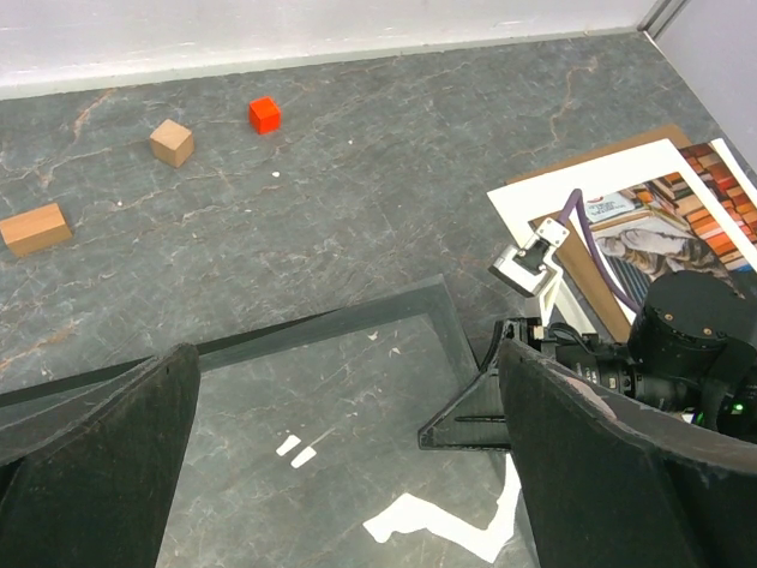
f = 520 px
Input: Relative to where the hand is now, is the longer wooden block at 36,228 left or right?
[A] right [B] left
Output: [B] left
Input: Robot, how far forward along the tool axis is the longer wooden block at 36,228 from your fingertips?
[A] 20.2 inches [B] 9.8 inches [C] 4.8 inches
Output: [B] 9.8 inches
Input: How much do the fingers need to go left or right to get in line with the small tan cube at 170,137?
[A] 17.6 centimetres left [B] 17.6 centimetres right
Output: [A] 17.6 centimetres left
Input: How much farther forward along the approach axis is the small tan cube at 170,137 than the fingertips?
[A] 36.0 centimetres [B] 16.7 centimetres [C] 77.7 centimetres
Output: [A] 36.0 centimetres
